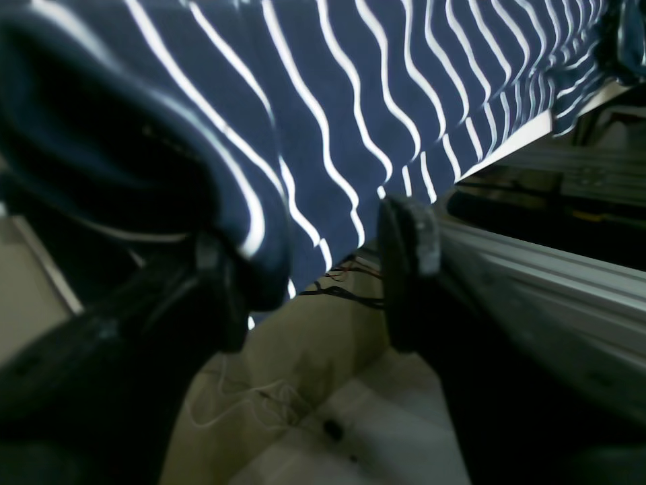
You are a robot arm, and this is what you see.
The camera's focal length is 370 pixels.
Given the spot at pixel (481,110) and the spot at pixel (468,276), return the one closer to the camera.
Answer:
Looks like the spot at pixel (468,276).
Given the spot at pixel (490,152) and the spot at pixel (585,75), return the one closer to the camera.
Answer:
Looks like the spot at pixel (490,152).
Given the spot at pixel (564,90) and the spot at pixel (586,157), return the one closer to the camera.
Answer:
Looks like the spot at pixel (564,90).
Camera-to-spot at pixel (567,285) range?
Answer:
Looks like 30.9 cm.
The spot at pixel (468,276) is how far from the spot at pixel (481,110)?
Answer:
approx 22.5 cm
